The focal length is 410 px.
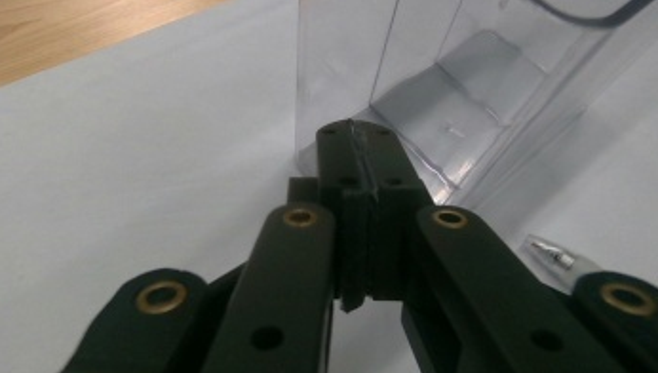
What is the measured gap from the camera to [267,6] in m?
0.200

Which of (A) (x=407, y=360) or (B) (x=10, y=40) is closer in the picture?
(A) (x=407, y=360)

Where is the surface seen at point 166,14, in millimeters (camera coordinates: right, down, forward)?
(-86, -91, 219)

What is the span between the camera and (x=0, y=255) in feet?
0.423

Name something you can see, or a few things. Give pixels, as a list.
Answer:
- box (453, 73)

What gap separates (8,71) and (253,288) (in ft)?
0.660

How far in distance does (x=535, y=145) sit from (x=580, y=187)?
0.023 m

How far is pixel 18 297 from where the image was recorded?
0.123 m

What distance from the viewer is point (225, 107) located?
0.546ft

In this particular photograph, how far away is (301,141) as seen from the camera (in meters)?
0.157

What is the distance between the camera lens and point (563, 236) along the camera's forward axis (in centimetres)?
15.0

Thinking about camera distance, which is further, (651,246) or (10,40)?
(10,40)

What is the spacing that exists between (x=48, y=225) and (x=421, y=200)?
4.84 inches

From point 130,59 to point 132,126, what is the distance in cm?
3.6

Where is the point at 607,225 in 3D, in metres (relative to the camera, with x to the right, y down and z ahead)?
(0.104, 0.015, 0.154)

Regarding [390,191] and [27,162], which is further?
[27,162]

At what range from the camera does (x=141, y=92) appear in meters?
0.167

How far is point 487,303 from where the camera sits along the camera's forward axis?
60mm
